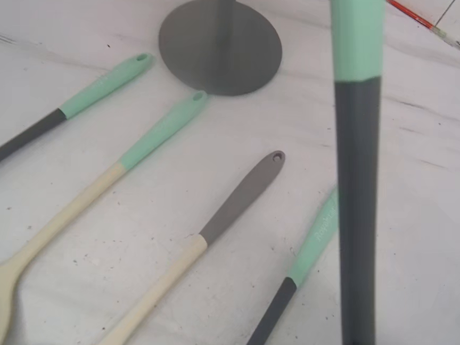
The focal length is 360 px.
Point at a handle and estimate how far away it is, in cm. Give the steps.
Location: (128, 68)
Edges: (62, 111), (152, 54)
Apparent span = √((152 - 62)² + (111 - 54)²) = 107 px
True span ≈ 10.5 cm
Depth = focal length · true span / apparent span = 360 · 10.5 / 107 = 35.3 cm
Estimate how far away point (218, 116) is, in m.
0.363
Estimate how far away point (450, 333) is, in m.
0.292
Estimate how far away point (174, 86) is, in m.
0.373
